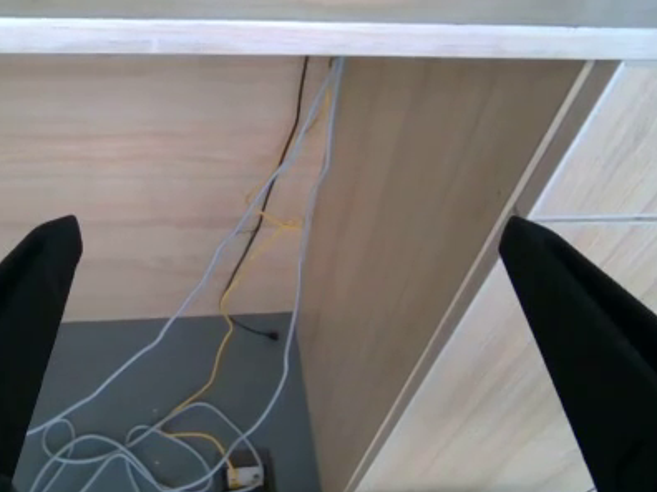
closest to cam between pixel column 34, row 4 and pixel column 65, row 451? pixel column 34, row 4
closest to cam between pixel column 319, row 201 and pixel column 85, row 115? pixel column 85, row 115
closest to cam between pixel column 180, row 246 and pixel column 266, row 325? pixel column 180, row 246
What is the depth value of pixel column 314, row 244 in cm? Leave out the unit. 102.6
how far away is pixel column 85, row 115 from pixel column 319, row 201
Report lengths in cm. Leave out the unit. 40.6
